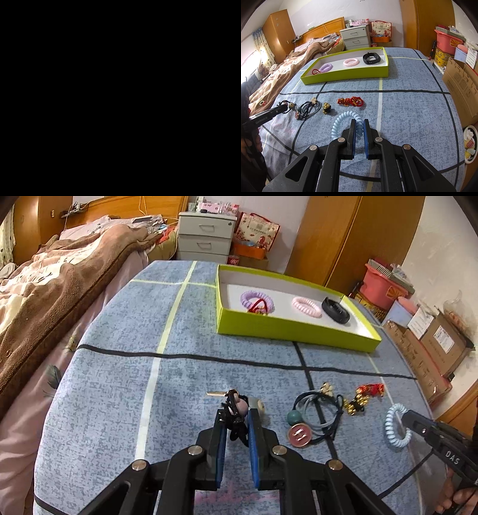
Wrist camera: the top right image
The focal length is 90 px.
From the viewpoint of this photo, the surface at (378, 155) is 6 centimeters away.
Depth comparison of the surface at (292, 134) and the surface at (340, 54): the farther is the surface at (340, 54).
The depth of the surface at (414, 57) is 26 centimeters.
Going straight from the surface at (423, 39) to the surface at (414, 57) covers 77 centimeters.
Comparing the surface at (319, 46) with the surface at (383, 29), the object at greater depth is the surface at (383, 29).
Looking through the camera, the surface at (423, 39) is about 62 centimeters away.
